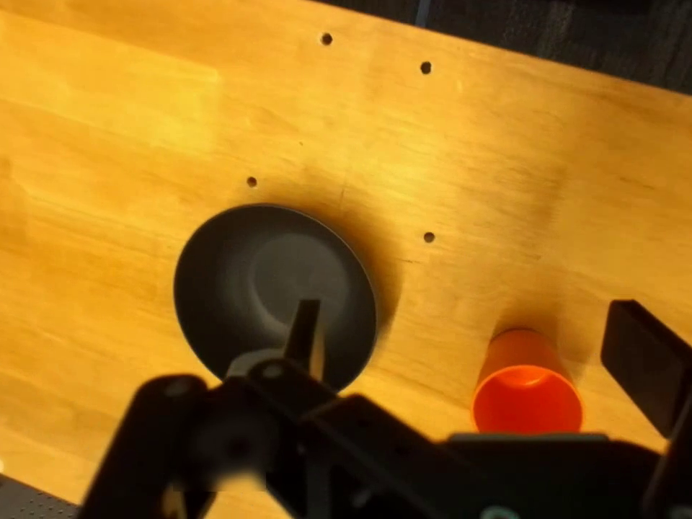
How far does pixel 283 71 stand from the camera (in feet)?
1.41

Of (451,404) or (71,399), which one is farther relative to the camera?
(71,399)

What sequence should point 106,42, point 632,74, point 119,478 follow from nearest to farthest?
point 119,478 < point 106,42 < point 632,74

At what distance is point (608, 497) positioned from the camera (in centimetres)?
8.0

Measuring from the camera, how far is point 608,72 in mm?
1134

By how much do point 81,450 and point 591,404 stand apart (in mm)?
563

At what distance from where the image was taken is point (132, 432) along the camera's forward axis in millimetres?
96

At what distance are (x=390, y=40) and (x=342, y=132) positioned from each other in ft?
0.26

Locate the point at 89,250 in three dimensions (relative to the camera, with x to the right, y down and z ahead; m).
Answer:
(-0.256, -0.009, 0.542)

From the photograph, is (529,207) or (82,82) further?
(82,82)

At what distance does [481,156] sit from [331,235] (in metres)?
0.14

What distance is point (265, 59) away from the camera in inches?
17.00

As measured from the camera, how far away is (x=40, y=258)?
0.56 meters

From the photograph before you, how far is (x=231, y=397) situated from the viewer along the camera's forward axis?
0.11 m

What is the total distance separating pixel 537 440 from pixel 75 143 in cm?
52.2

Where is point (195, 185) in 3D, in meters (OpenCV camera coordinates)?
(-0.135, -0.067, 0.485)

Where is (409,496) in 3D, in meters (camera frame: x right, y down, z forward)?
(0.009, 0.033, 0.073)

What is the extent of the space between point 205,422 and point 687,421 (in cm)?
8.8

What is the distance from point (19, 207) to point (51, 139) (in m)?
0.09

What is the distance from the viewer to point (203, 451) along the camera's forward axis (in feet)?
0.36

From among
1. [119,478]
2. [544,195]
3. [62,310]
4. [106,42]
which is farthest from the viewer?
[62,310]

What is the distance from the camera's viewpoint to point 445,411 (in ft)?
1.59

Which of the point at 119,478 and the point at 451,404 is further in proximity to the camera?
the point at 451,404
